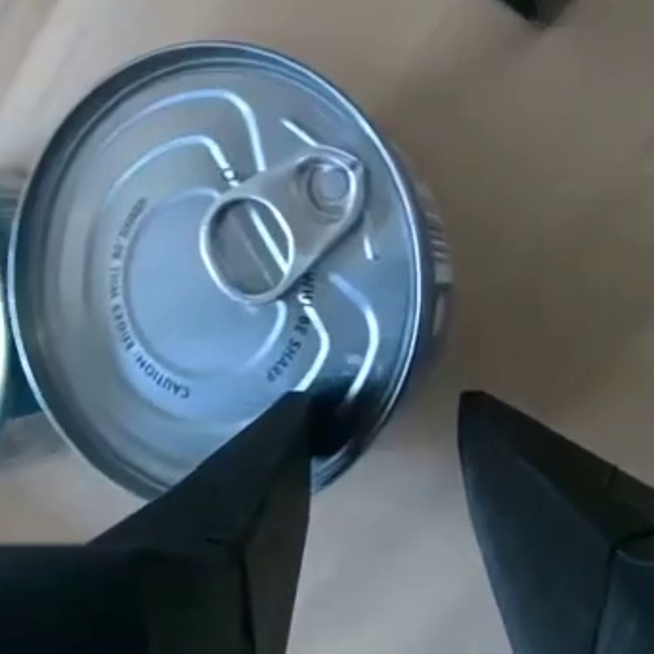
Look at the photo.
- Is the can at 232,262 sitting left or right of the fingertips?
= left
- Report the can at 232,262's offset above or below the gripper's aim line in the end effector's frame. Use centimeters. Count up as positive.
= +2.8
